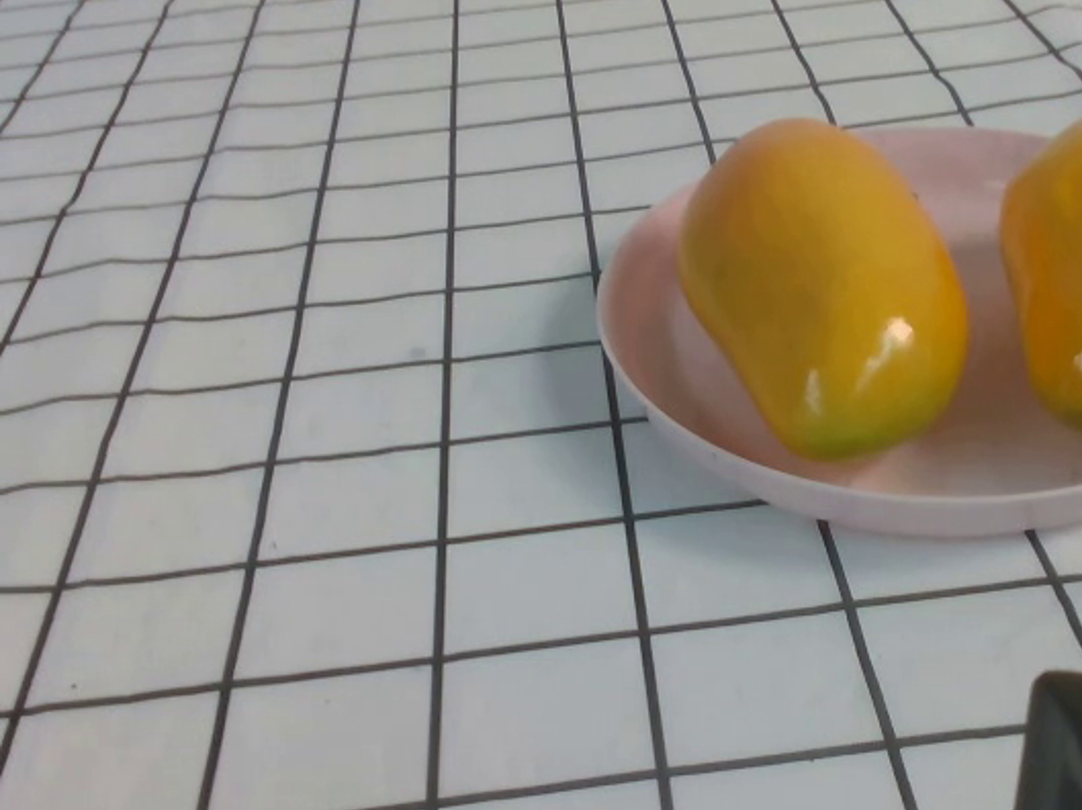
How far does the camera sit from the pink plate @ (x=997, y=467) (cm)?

31.0 centimeters.

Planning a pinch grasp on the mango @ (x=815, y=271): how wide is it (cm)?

6.0 centimeters.

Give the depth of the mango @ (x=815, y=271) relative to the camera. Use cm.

30.0 centimeters.

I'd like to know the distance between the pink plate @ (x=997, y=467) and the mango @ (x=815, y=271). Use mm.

67 millimeters.

